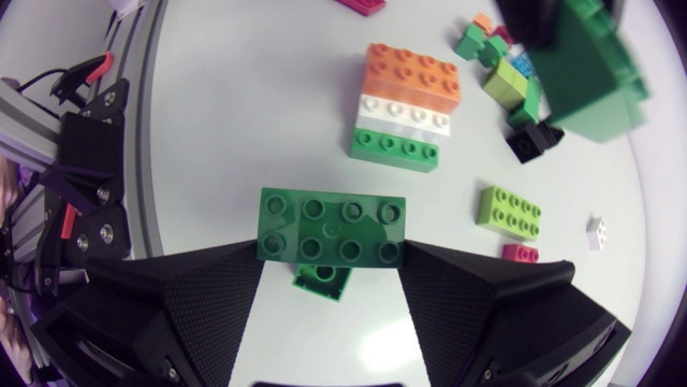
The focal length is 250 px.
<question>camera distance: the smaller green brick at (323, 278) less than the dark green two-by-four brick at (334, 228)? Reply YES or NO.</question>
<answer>NO</answer>
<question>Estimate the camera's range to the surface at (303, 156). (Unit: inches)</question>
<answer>7.1 in</answer>
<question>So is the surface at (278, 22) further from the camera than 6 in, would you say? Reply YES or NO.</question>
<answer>YES</answer>
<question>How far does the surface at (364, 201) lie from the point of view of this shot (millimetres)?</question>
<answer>112 mm</answer>
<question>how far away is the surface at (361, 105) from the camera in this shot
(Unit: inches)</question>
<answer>5.9 in</answer>
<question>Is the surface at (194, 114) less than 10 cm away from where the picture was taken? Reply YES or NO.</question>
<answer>NO</answer>
